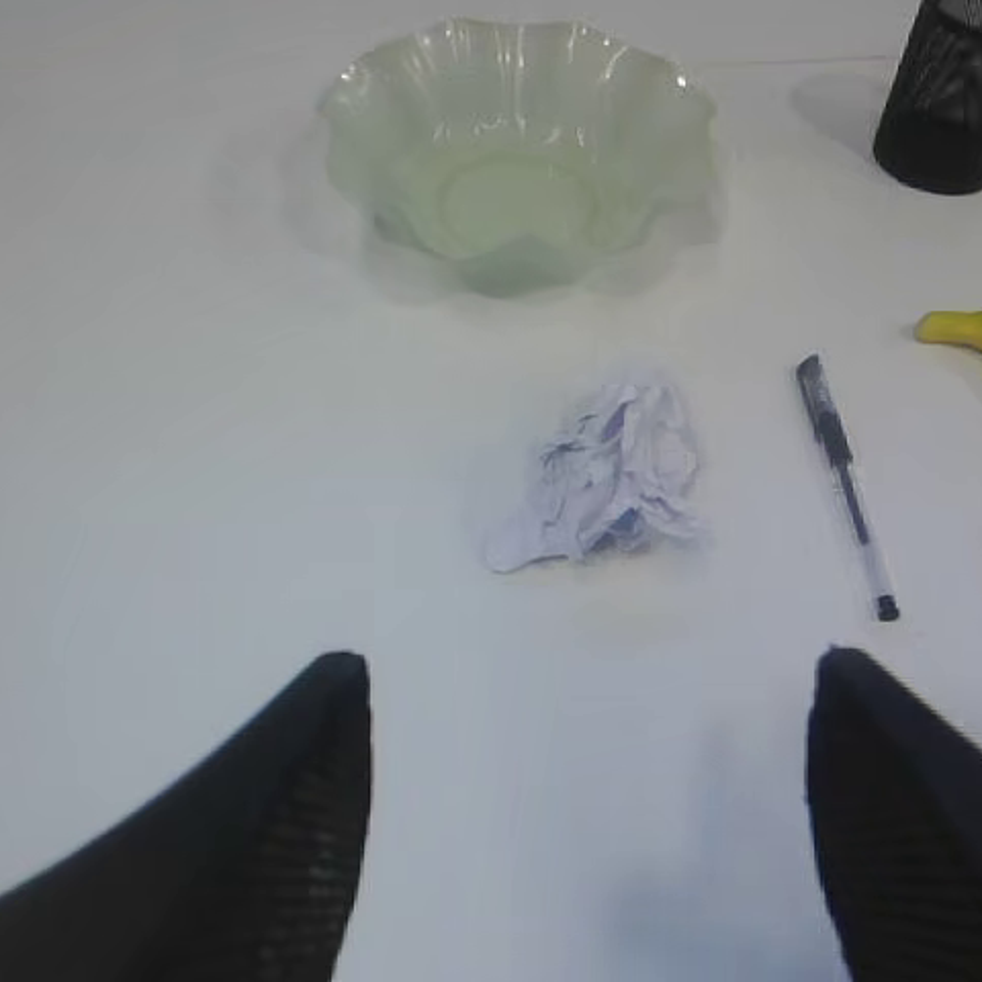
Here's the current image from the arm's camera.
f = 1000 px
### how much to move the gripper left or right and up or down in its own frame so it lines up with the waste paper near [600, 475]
Move 0.3 inches to the right and 3.5 inches down.

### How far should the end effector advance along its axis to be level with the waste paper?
Approximately 11.8 inches.

